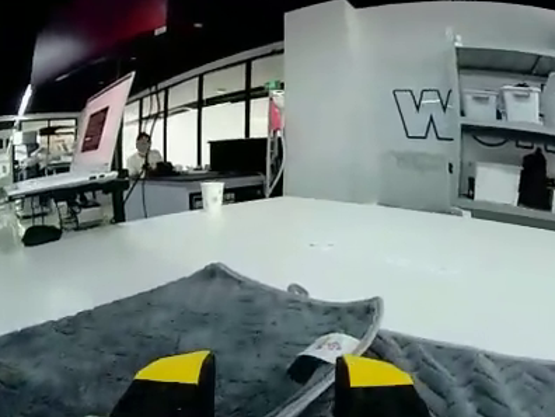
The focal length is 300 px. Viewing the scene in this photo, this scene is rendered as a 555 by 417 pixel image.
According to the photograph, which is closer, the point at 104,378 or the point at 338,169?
the point at 104,378

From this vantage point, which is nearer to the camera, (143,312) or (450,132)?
(143,312)

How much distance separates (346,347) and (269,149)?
2.766 meters

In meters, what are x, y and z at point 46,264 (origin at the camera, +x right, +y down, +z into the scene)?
(-0.374, 0.087, 0.365)

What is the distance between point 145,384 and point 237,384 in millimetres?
111

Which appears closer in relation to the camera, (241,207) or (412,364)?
(412,364)

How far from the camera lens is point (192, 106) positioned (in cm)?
457.8

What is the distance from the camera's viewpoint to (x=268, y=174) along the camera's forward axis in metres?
2.887

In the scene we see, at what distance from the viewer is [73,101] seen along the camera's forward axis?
15.103ft

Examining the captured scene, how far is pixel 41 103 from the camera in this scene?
13.384 ft

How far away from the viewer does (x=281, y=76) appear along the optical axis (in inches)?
142.31

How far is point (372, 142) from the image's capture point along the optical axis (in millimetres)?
2588

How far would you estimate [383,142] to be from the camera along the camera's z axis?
8.487 ft

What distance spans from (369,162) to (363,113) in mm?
456

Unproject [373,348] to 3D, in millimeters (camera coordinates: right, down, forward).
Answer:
(77, 110, 205)

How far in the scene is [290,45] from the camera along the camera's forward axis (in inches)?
106.03

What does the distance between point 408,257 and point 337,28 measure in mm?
2684

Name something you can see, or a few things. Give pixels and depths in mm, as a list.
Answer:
- white label (331,348): 167 mm
- monitor (114,125): 590 mm
- cup (212,197): 840 mm
